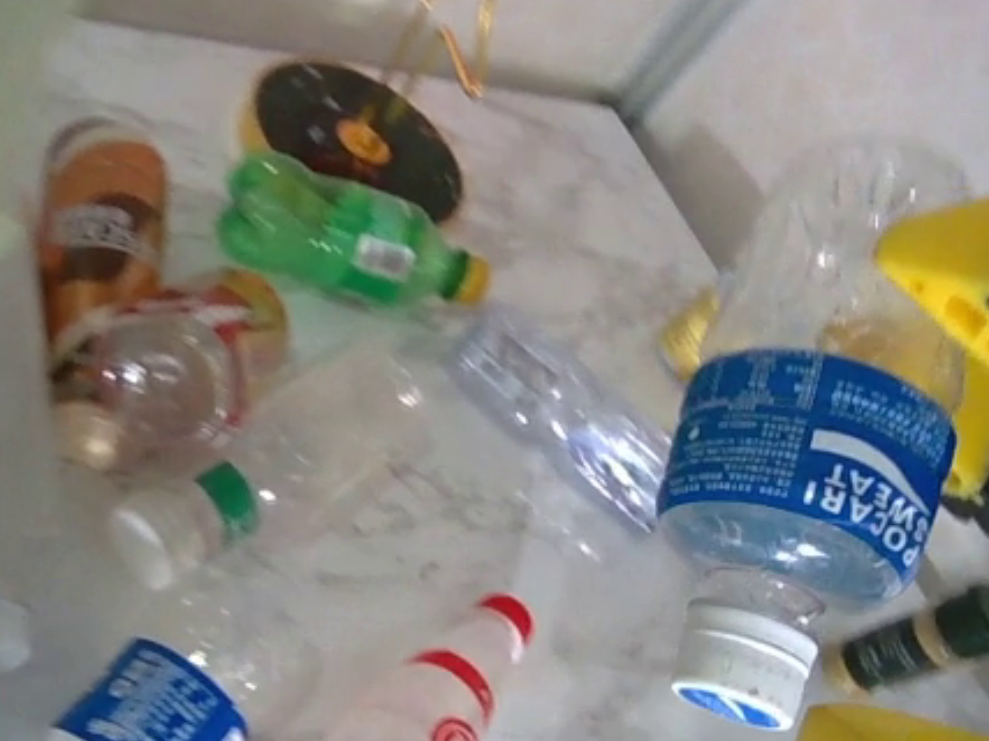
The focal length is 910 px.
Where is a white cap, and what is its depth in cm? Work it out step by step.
Location: (744, 663)
Opposite edges: (680, 646), (805, 686)
Size in pixels = √((805 - 680)² + (686 - 646)²) = 131 px
Physical size ≈ 3.0 cm
Distance = focal length × physical size / size in pixels = 910 × 3.0 / 131 = 20.8 cm
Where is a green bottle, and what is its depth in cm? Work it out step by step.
Location: (343, 237)
Opposite edges: (338, 294), (372, 191)
Size in pixels = √((372 - 338)² + (294 - 191)²) = 108 px
Physical size ≈ 5.8 cm
Distance = focal length × physical size / size in pixels = 910 × 5.8 / 108 = 48.9 cm
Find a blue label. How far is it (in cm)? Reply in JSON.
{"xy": [818, 434], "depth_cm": 21.3}
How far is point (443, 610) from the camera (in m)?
0.449
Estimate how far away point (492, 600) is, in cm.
43.4
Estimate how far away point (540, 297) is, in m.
0.625
